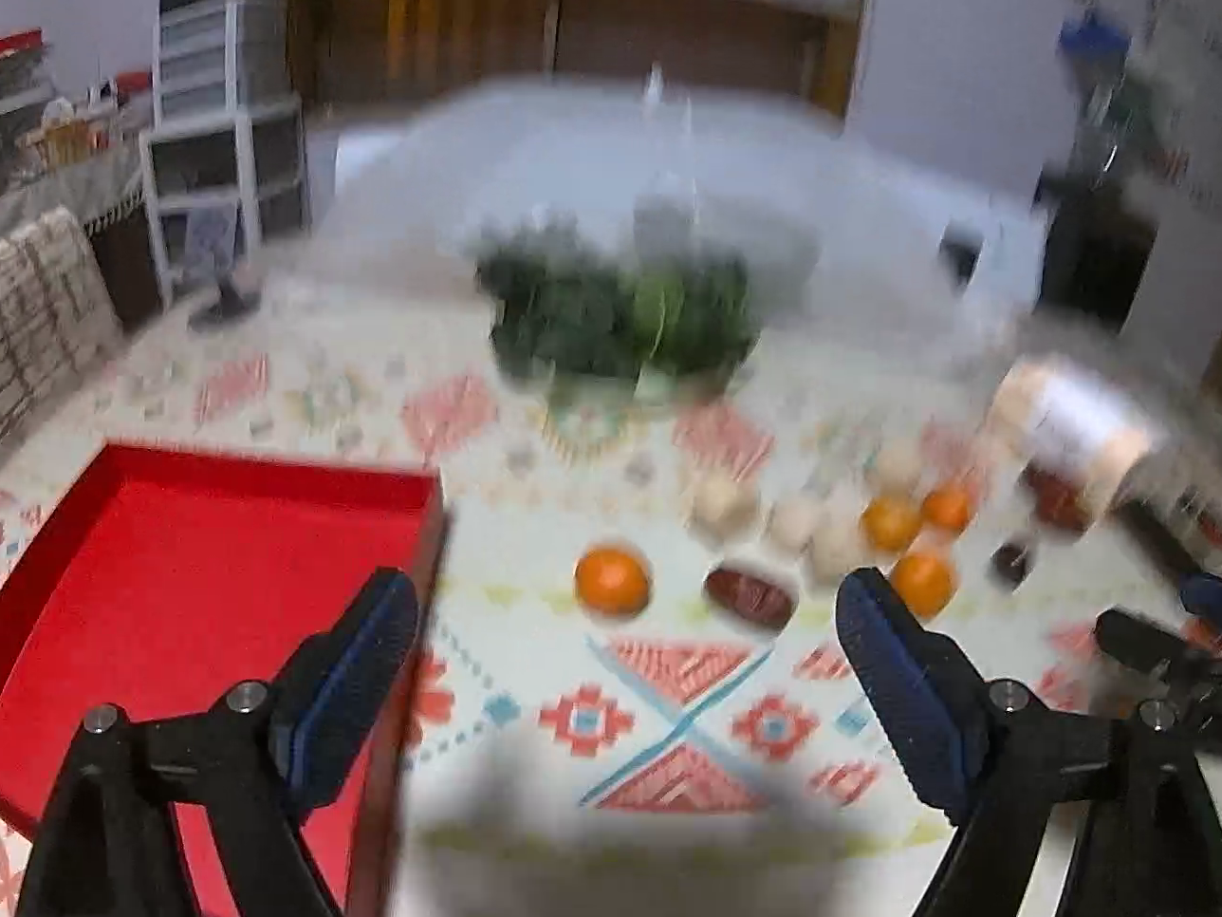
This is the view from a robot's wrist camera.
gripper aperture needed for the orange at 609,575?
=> ~3.3 cm
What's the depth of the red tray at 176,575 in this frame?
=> ~22.8 cm
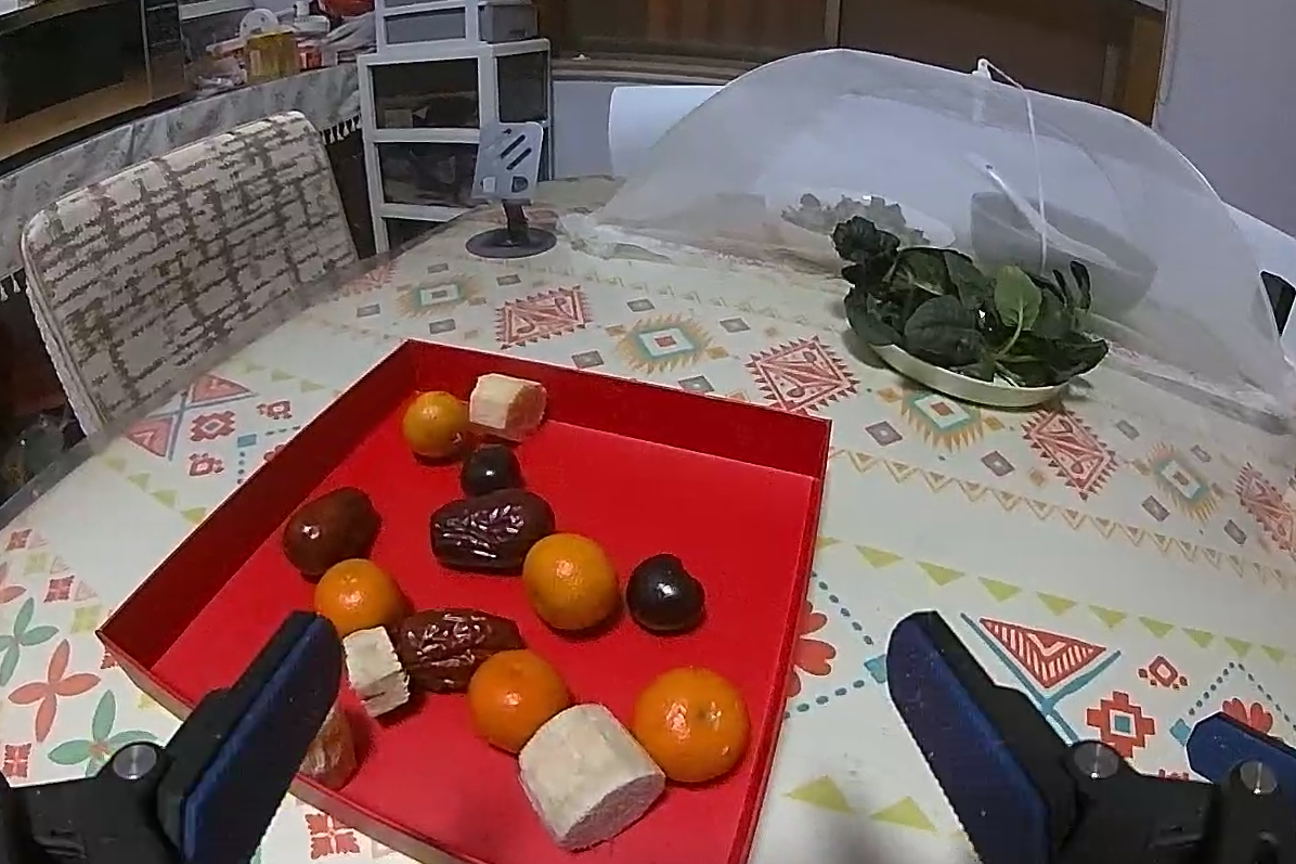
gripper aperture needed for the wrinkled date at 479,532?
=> ~3.1 cm
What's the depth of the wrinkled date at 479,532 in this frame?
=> ~25.6 cm
